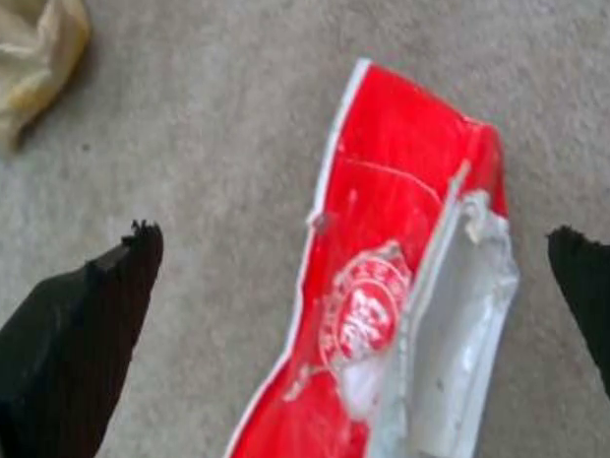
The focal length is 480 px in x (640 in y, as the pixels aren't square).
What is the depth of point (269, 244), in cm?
23.9
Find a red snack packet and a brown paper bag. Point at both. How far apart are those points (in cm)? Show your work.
Red snack packet: at (413, 374), depth ≈ 15.9 cm
Brown paper bag: at (3, 34), depth ≈ 24.5 cm
Difference across the image ≈ 22.5 cm
Depth difference = 24.5 - 15.9 = 8.6 cm
Total distance = √(difference across the image² + depth difference²) = √(22.5² + 8.6²) = 24.1 cm
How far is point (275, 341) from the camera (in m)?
0.232
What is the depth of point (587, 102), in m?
0.215
